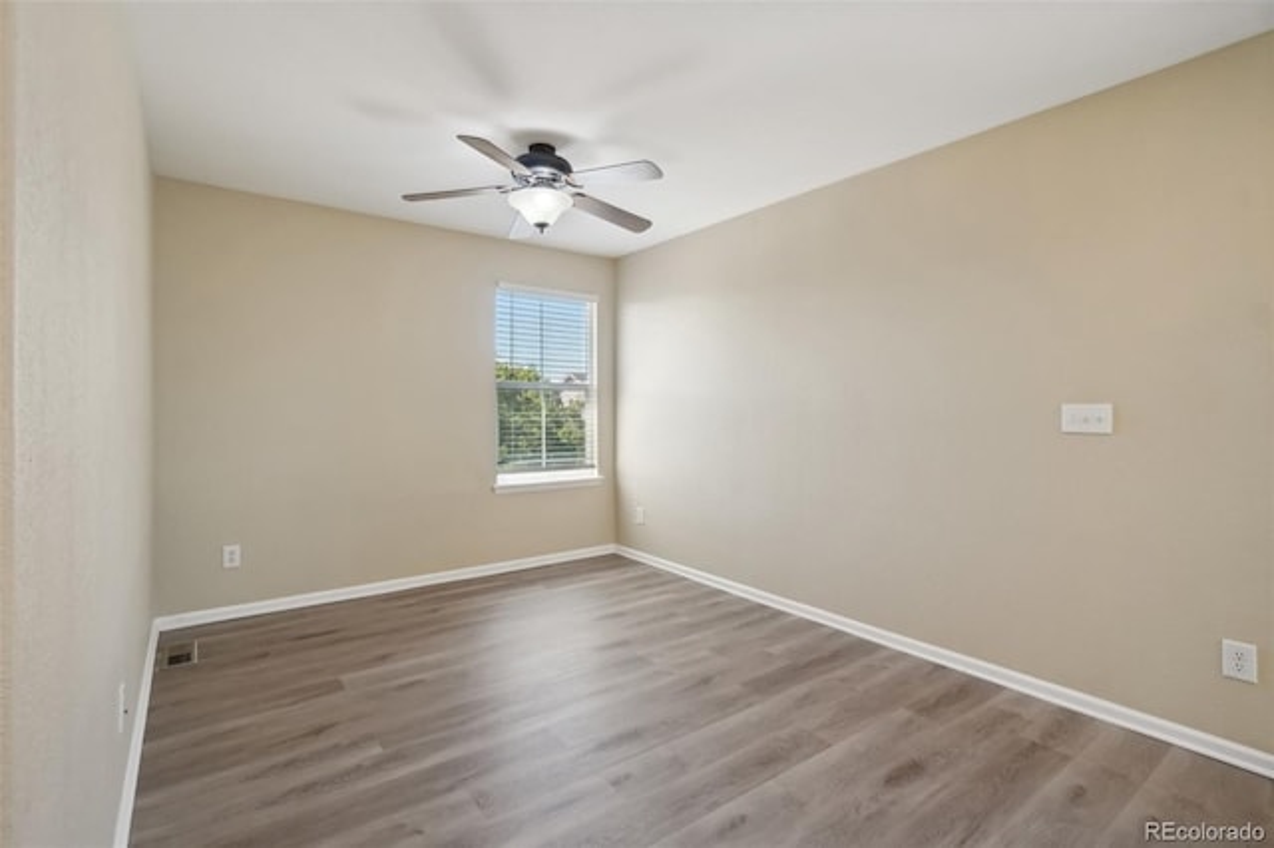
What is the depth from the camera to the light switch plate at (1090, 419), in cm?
252.5
